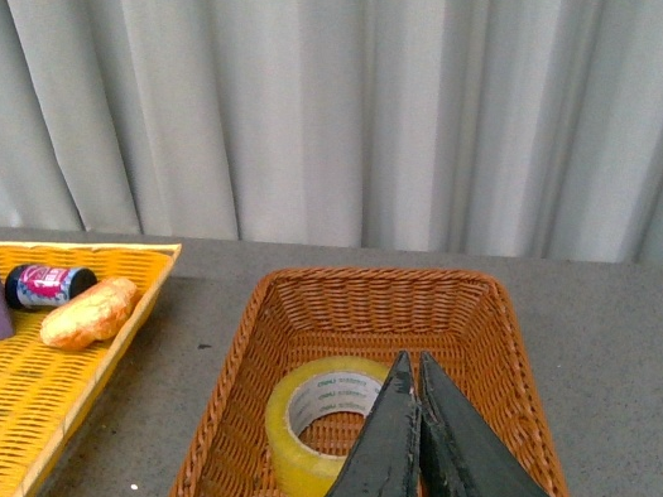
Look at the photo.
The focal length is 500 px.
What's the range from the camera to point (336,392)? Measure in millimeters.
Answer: 403
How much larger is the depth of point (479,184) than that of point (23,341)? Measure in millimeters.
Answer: 125
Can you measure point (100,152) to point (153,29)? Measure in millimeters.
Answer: 188
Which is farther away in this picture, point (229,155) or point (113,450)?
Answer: point (229,155)
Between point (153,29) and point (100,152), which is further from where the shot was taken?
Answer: point (100,152)
